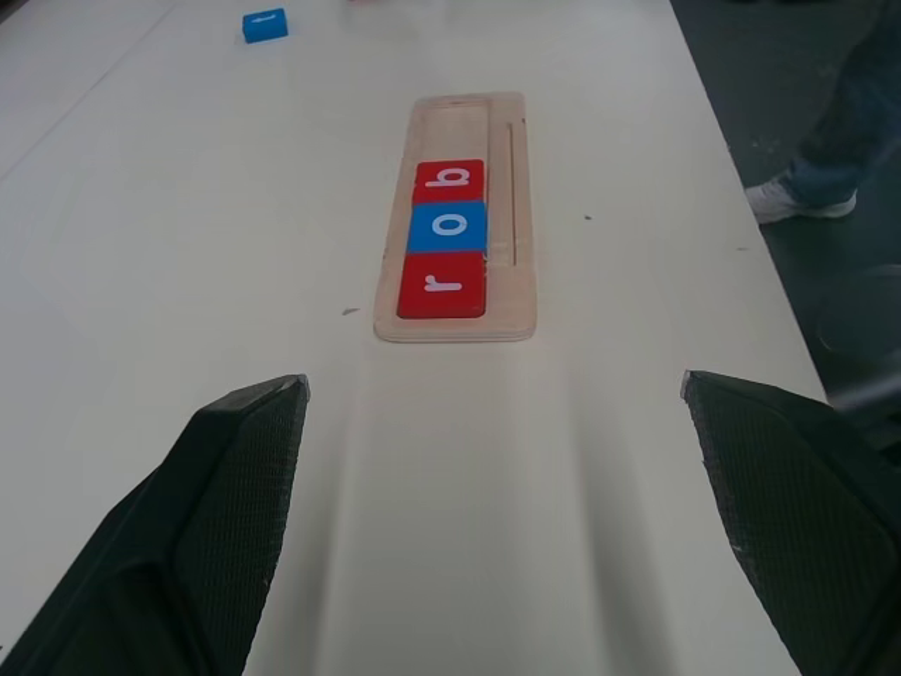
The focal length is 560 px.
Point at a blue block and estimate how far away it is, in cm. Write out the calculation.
Position in the image: (263, 24)
Opposite edges: (244, 29), (285, 21)
Apparent span = √((285 - 244)² + (29 - 21)²) = 42 px
True span ≈ 2.9 cm
Depth = focal length × true span / apparent span = 560 × 2.9 / 42 = 38.7 cm
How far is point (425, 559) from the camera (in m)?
0.147
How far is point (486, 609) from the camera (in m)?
0.138
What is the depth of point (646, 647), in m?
0.129
